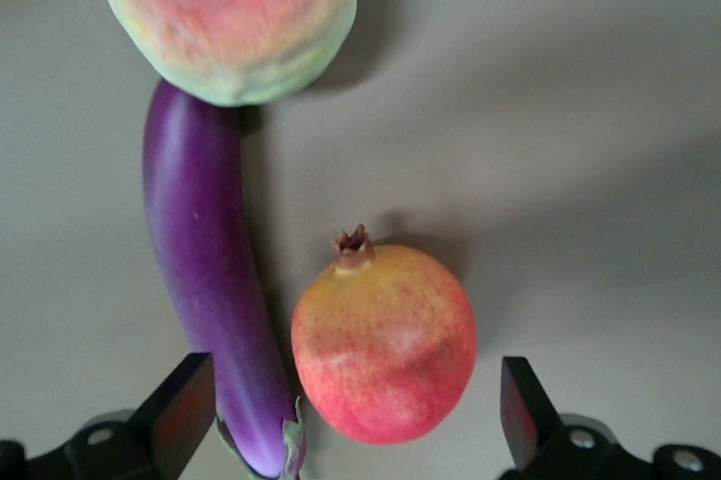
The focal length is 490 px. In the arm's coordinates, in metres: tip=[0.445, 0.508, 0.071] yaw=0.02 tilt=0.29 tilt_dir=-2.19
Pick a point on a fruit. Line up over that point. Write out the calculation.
Fruit: at (383, 325)
Spot straight below the gripper: (365, 356)
Gap right in the image ≈ 0.005 m
Gap up in the image ≈ 0.009 m
Image right, in the arm's axes = (cos(yaw), sin(yaw)) = (cos(0.02), sin(0.02)) = (1.000, 0.020)
Image up, in the arm's axes = (-sin(yaw), cos(yaw)) = (-0.020, 1.000)
Move = gap right · image right + gap up · image up = 0.005 · (1.000, 0.020) + 0.009 · (-0.020, 1.000) = (0.005, 0.009) m
Goal = tip + move = (0.445, 0.508) + (0.005, 0.009) = (0.450, 0.517) m
Distance to move = √(0.005² + 0.009²) = 0.010 m
Lined up before moving (within 0.02 m)? 0.010 < 0.02, so yes
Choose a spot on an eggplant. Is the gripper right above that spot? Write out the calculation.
Eggplant: at (193, 163)
Spot straight below the gripper: (365, 356)
Gap right in the image ≈ -0.076 m
Gap up in the image ≈ 0.057 m
Image right, in the arm's axes = (cos(yaw), sin(yaw)) = (cos(0.02), sin(0.02)) = (1.000, 0.020)
Image up, in the arm's axes = (-sin(yaw), cos(yaw)) = (-0.020, 1.000)
Move = gap right · image right + gap up · image up = -0.076 · (1.000, 0.020) + 0.057 · (-0.020, 1.000) = (-0.077, 0.055) m
Goal = tip + move = (0.445, 0.508) + (-0.077, 0.055) = (0.368, 0.563) m
Distance to move = √((-0.077)² + 0.055²) = 0.095 m
Lined up (within 0.02 m)? 0.095 ≥ 0.02, so no
